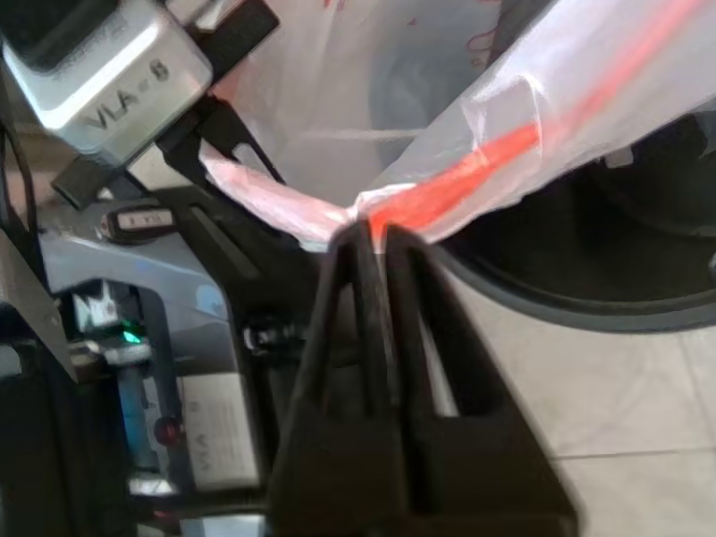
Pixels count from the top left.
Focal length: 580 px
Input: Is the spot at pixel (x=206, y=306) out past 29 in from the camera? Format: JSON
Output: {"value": false}
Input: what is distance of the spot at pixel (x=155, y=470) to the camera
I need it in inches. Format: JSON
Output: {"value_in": 20.3}
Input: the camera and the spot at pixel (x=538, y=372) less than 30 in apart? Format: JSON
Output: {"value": true}
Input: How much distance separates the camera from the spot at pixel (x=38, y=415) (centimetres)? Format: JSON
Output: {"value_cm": 37.6}
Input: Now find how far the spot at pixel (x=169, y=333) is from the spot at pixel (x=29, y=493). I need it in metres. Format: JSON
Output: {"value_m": 0.171}
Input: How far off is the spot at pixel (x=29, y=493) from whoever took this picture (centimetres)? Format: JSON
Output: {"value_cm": 35.3}
